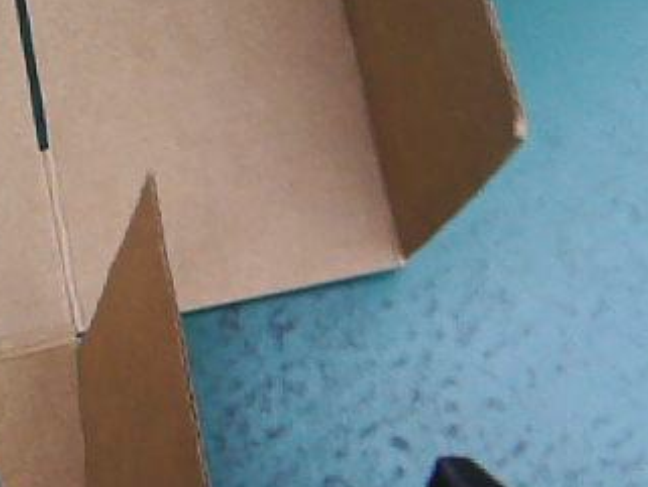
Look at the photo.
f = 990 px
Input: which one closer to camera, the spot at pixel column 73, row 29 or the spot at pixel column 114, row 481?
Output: spot at pixel column 114, row 481
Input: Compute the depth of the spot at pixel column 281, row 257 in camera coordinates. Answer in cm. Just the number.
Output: 30.2
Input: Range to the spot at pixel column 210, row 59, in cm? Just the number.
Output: 32.2
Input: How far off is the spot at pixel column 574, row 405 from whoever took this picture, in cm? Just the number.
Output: 30.0
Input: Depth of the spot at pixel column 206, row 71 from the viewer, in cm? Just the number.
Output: 32.1
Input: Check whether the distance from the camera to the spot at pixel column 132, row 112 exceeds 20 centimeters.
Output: yes
